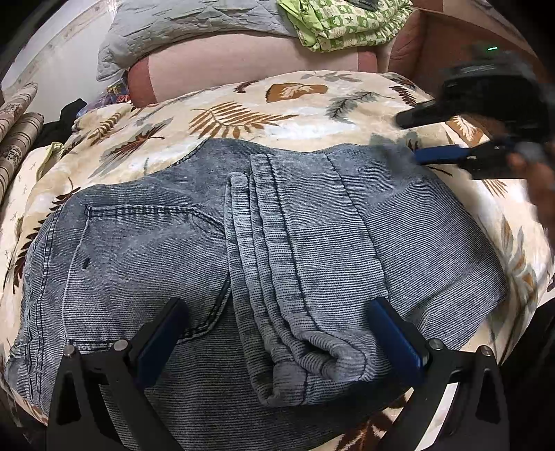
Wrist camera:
Operator: From the cream leaf-print blanket near [277, 104], how far is the pink cushion near [242, 65]?
Robot: 30.2 cm
Operator: From the camera's point of view, is the cream leaf-print blanket near [277, 104] more than 20 cm away? (Y/N)
Robot: Y
Operator: How big is the depth gap between the pink cushion near [242, 65] and pixel [378, 173]?
Robot: 27.8 cm
Operator: Pixel [173, 80] closer than 20 cm to the lens? (Y/N)
Robot: N
Operator: camera to pixel [94, 230] distance pls
Robot: 11.8 cm
Operator: how far away is pixel [156, 356] from pixel [218, 132]
Robot: 26.2 cm
Operator: Guess how far pixel [440, 188] is from the lens.
Robot: 14.6 cm
Operator: Okay, pixel [156, 356] versus pixel [151, 228]: which one's closer to the camera?
Robot: pixel [156, 356]
